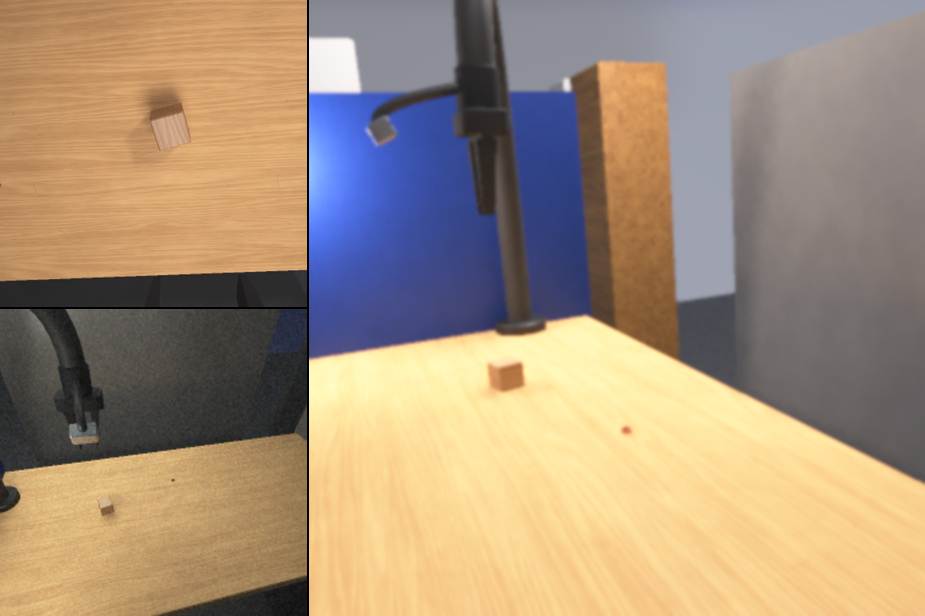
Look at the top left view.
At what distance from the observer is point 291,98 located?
0.30 m

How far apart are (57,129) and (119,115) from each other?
0.234 ft

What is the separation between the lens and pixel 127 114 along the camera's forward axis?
12.59 inches

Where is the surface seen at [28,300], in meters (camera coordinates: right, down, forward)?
(-0.342, 0.404, 0.818)

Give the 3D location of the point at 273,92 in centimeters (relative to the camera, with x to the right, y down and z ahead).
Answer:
(12.6, -6.4, 30.2)

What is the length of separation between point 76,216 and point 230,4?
0.978 ft

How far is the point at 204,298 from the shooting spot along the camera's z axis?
2.541ft

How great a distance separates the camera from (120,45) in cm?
29.0

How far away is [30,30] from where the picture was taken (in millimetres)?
289

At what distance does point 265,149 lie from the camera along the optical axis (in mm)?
330

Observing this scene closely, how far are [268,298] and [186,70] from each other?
27.90 inches

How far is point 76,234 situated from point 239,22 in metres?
0.32

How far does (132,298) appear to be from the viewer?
0.80 meters

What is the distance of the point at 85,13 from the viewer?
0.28 m

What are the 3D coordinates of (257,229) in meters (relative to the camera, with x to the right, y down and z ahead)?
(0.136, 0.099, 0.377)

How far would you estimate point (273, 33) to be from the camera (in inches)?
10.96
